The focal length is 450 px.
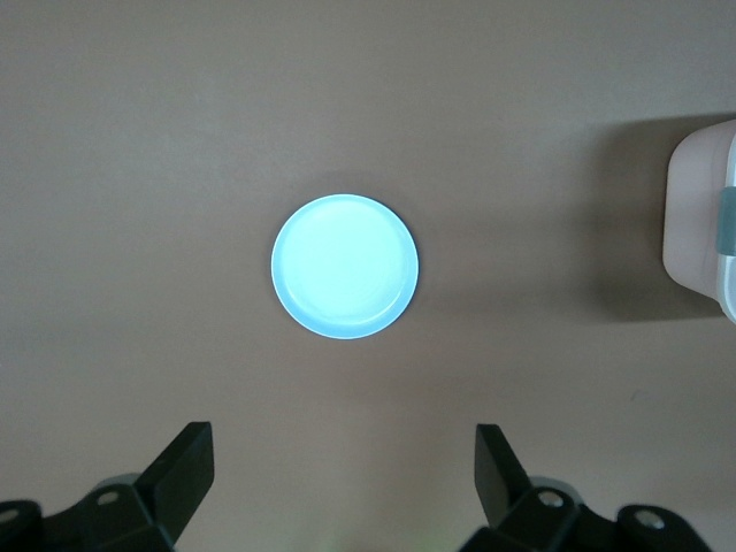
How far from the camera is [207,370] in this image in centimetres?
61.5

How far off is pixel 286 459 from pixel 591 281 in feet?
1.61

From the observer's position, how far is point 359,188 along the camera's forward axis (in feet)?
1.84

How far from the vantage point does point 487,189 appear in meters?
0.56

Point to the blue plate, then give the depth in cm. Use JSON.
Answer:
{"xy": [346, 265], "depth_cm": 57.9}

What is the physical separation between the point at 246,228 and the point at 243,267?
0.05 metres

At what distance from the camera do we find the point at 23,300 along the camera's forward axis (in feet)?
1.96

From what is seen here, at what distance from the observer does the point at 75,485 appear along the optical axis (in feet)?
2.15

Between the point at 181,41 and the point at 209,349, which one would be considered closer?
the point at 181,41

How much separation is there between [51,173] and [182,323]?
0.25 m

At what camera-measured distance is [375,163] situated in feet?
1.82

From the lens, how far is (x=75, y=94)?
21.24 inches

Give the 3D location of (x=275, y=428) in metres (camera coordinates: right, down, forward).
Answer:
(-0.137, 0.210, 0.632)

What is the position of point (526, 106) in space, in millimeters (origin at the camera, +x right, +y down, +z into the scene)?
(187, -211, 537)

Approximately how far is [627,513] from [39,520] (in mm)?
135

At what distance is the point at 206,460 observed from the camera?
14.8 centimetres

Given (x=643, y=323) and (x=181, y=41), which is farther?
(x=643, y=323)
